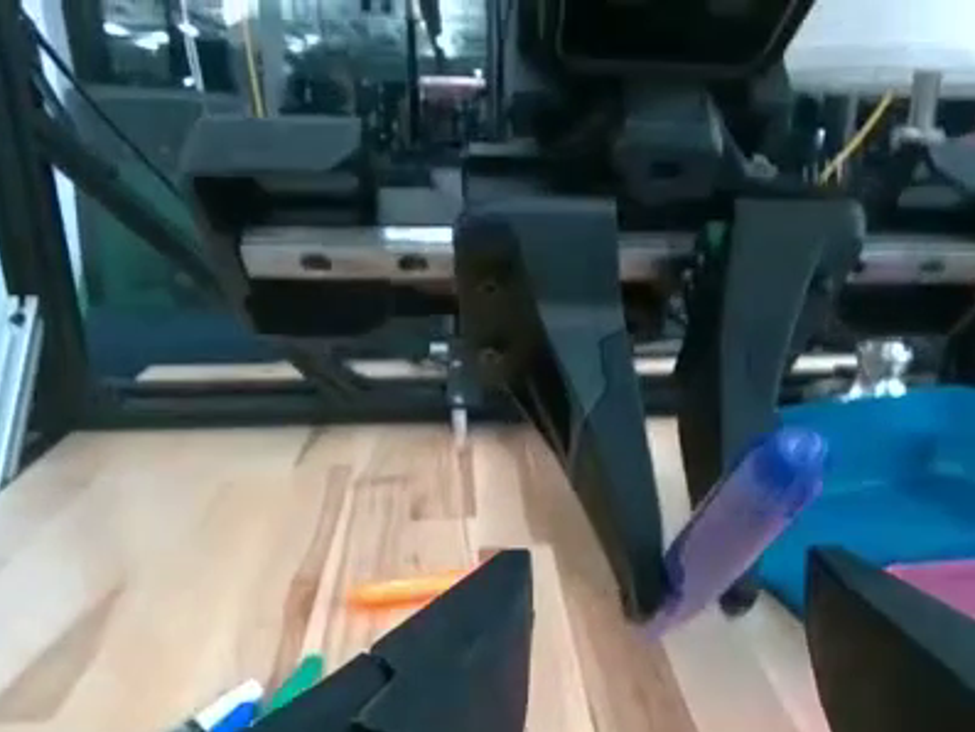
For my lab report, what is the width of the purple marker at <769, 487>? ~0.5 inches
Along the viewing direction, how far away is the purple marker at <769, 487>? ~4.4 inches
